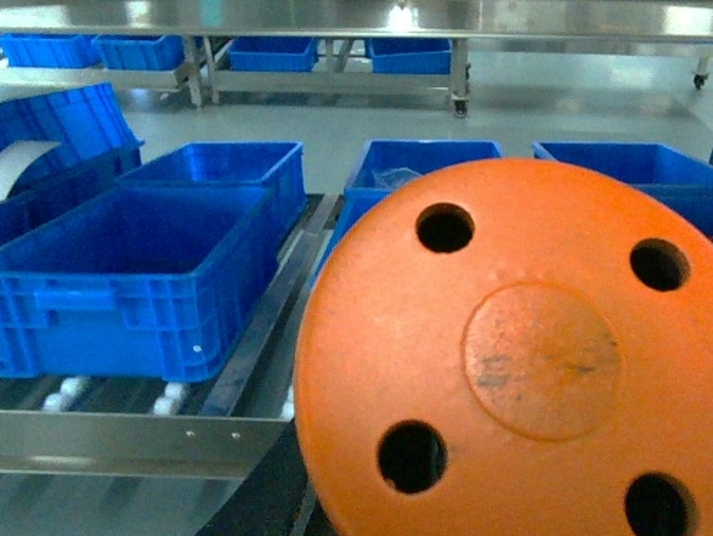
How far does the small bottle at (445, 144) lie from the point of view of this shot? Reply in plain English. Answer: No small bottle in view, so I can't say.
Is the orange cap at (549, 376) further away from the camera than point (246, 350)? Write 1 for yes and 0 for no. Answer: 0
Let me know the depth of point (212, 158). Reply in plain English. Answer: 158.2 cm.
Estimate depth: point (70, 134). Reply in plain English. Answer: Close to 131.0 cm.
